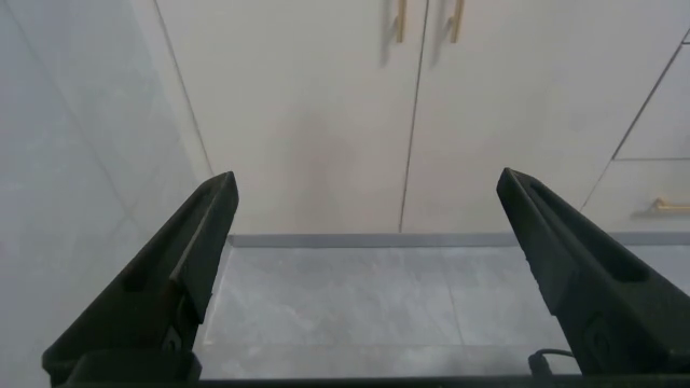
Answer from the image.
The distance from the camera to the double doors located at (x=322, y=119) is 60.9 cm.
The range from the camera to the floor located at (x=356, y=302) is 79.3 cm.
Looking through the camera, the point at (x=262, y=268) is about 85.8 cm away.
Looking through the camera, the point at (x=458, y=75) is about 55.5 cm away.
The distance of the floor located at (x=356, y=302) from the point at (x=458, y=75) is about 51.5 cm.
Of the point at (x=629, y=193) and the point at (x=57, y=322), nearest the camera position is the point at (x=57, y=322).
Straight-line distance, the point at (x=629, y=193) to the double doors located at (x=322, y=119): 66.8 cm.
Checking the point at (x=256, y=280) against the point at (x=203, y=72), the one with less depth is the point at (x=203, y=72).
